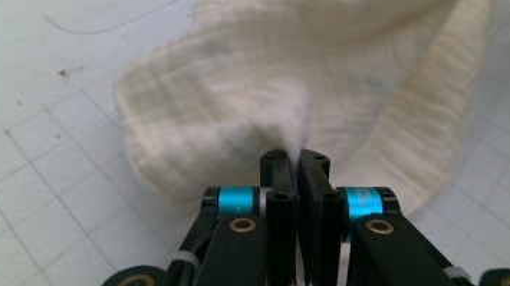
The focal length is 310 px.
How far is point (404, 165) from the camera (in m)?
0.15
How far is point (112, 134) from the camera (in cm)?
15.4
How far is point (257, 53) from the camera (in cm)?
13.4
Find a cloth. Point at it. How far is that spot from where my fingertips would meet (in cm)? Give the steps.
Where the fingertips would meet: pixel (289, 178), depth ≈ 11.2 cm
Cloth: pixel (332, 71), depth ≈ 14.4 cm
Ahead = object depth − fingertip depth = 14.4 − 11.2 = 3.2 cm
Right of the fingertips ≈ 2.3 cm
Down from the fingertips ≈ -4.8 cm
Total distance = √(ahead² + right² + down²) = √(3.2² + 2.3² + (-4.8)²) = 6.2 cm
